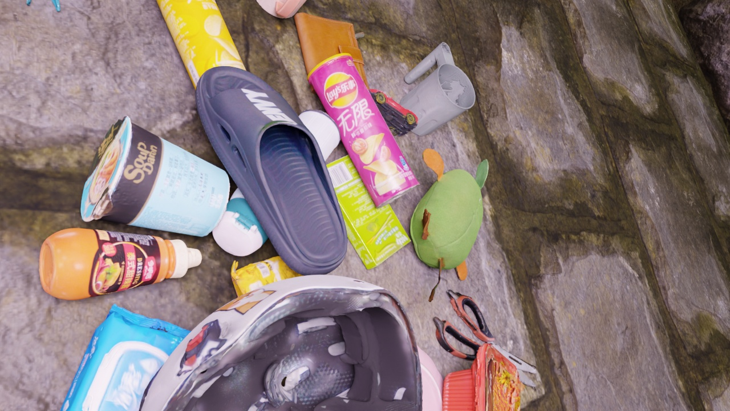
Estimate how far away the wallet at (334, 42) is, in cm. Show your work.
Opposite edges: (297, 13), (369, 88)
Actual size parallel to the image plane: about 16.4 cm
Apparent size = sqrt((369 - 297)^2 + (88 - 13)^2) = 104 px
Focal length: about 520 px
Distance from the camera = focal length * actual size / apparent size = 520 * 16.4 / 104 = 82.0 cm
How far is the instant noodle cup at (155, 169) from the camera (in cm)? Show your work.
Opposite edges: (95, 155), (217, 223)
Actual size parallel to the image plane: about 14.7 cm
Apparent size = sqrt((217 - 95)^2 + (223 - 155)^2) = 140 px
Distance from the camera = focal length * actual size / apparent size = 520 * 14.7 / 140 = 54.6 cm
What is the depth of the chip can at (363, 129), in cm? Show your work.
Opposite edges: (325, 59), (399, 196)
Actual size parallel to the image plane: about 21.8 cm
Apparent size = sqrt((399 - 325)^2 + (196 - 59)^2) = 156 px
Distance from the camera = focal length * actual size / apparent size = 520 * 21.8 / 156 = 72.7 cm
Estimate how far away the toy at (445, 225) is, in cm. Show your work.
Opposite edges: (454, 169), (430, 301)
Actual size parallel to the image plane: about 20.2 cm
Apparent size = sqrt((454 - 430)^2 + (301 - 169)^2) = 134 px
Distance from the camera = focal length * actual size / apparent size = 520 * 20.2 / 134 = 78.4 cm
